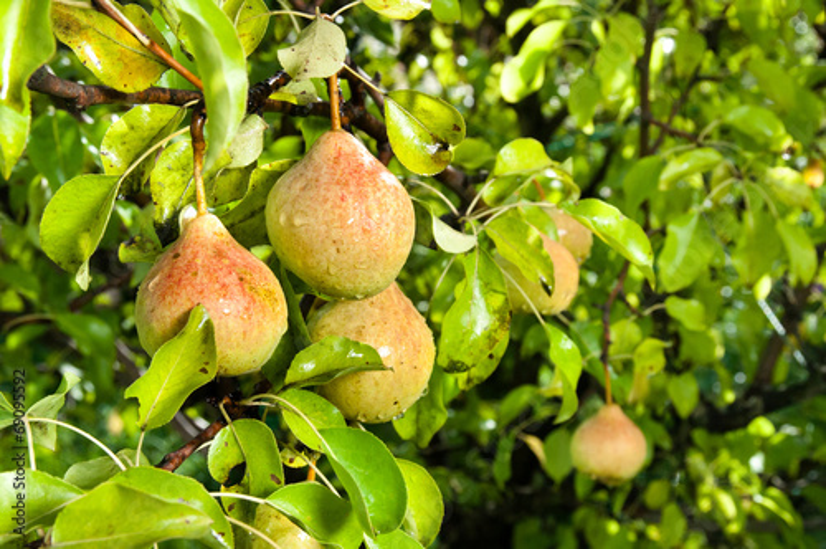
### Test: the wet leaf at pixel x=422, y=129 width greater than 0.06 m?
1: Yes
2: No
2

### What would a ruler say the pear stem at pixel x=199, y=157 is, lengthwise?
1: 0.073 m
2: 0.047 m
2

### Teleop here, how wide is the pear stem at pixel x=199, y=157 so I can set the jaws in meters?
0.004 m.

### Teleop here, how wide is the pear at pixel x=341, y=219 so I can set the jaws?
1: 0.009 m
2: 0.017 m
3: 0.032 m
4: 0.063 m
4

